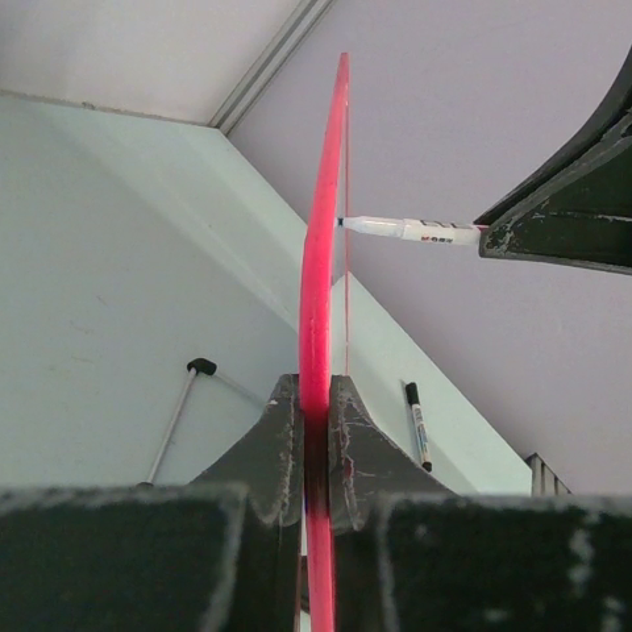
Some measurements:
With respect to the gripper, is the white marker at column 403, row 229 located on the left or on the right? right
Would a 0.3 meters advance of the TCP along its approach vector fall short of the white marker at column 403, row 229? Nope.
